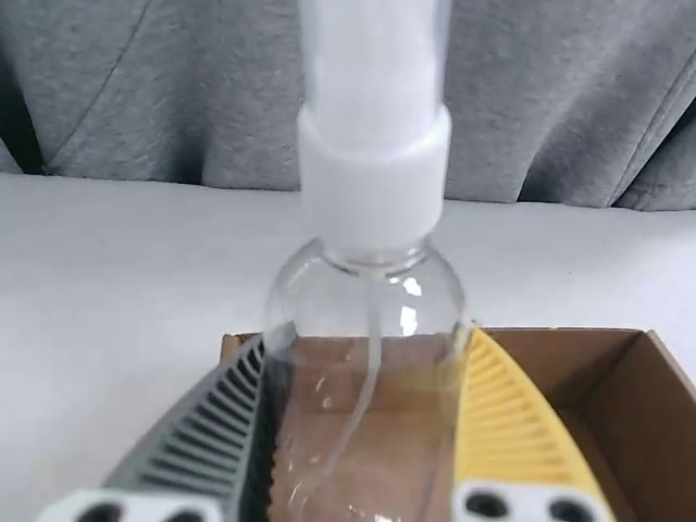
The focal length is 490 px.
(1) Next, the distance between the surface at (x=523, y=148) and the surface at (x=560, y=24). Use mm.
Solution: Approx. 86 mm
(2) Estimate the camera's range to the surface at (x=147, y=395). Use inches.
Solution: Approx. 9 in
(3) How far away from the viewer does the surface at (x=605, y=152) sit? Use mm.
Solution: Approx. 357 mm
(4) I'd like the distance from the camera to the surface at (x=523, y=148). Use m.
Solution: Approx. 0.35 m
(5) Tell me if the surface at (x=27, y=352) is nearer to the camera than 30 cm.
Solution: Yes
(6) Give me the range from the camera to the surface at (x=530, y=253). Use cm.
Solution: Approx. 34 cm
